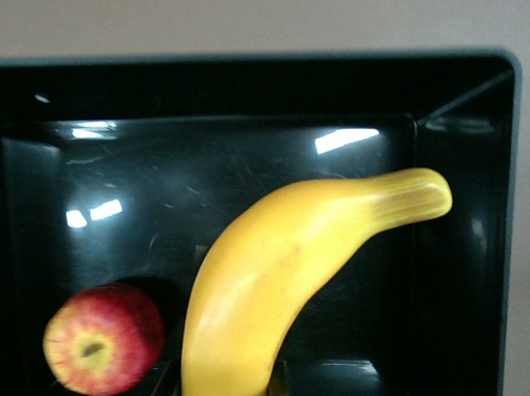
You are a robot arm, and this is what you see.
(1) Could you check which is nearer to the camera, the apple near 104,340 or the banana near 270,292?
Solution: banana
(2) Does the apple near 104,340 measure less than 160 mm from side to side?
Solution: Yes.
(3) What is the distance between the apple near 104,340 and the banana near 270,292, measured point to point, in mm? Leave out the unit.
Solution: 152
